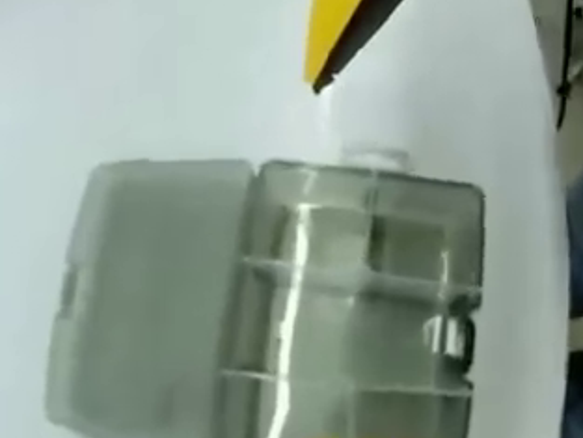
Operator: Compute the depth of the white table @ (105, 64) in camera coordinates. In inches, please. Digits only.
Robot: 12
Operator: From this vantage point, how far off is the spot at pixel (285, 230)? In inches, please. Digits only.
Robot: 9
Operator: What depth does the camera see the spot at pixel (107, 250) at? In inches, please. Digits only.
Robot: 9
Operator: Can you estimate how far the spot at pixel (84, 343) is from the white table @ (105, 64)? In inches, please. Digits only.
Robot: 10
Operator: In this picture, how far from the camera is the spot at pixel (423, 248)? In inches, please. Digits only.
Robot: 9
Operator: what is distance of the spot at pixel (367, 291) to the camera
In inches, please. Digits only.
Robot: 9
Operator: Find the distance between the spot at pixel (177, 265) and the camera. In inches, please. Digits only.
Robot: 9
